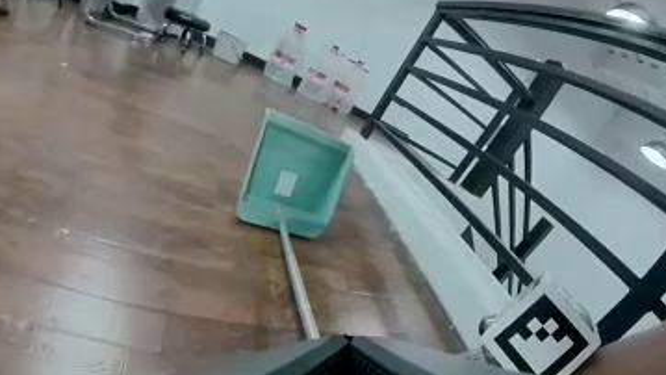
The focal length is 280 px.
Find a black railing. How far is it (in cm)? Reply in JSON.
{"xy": [501, 143], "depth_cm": 180.5}
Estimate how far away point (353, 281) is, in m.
0.630
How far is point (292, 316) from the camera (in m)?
0.468
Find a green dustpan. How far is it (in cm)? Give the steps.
Pixel: (299, 168)
Edges: (281, 223), (313, 126)
Apparent size = sqrt((313 - 281)^2 + (223 - 126)^2) = 102 px
True size: about 24.0 cm
Depth = focal length * true size / apparent size = 280 * 24.0 / 102 = 65.9 cm
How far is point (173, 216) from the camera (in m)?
0.499
